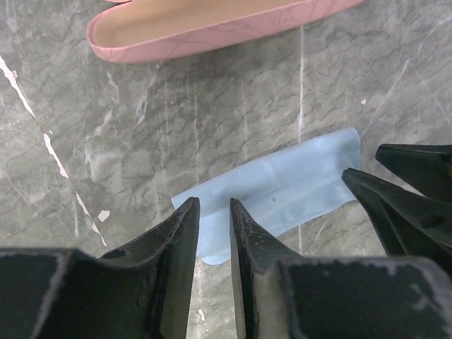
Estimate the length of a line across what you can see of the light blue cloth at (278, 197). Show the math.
True size ≈ 5.8 cm
Edges: (260, 158), (293, 227)
Size in the image = √((293 - 260)² + (227 - 158)²) = 76 px
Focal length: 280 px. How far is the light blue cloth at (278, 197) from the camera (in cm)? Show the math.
Depth = focal length · true size / size in the image = 280 · 5.8 / 76 = 21.4 cm
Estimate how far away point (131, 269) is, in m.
0.048
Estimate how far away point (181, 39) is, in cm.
13.1
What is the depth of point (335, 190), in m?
0.207
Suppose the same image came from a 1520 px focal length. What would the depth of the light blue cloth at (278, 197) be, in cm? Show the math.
Depth = focal length · true size / size in the image = 1520 · 5.8 / 76 = 116.0 cm
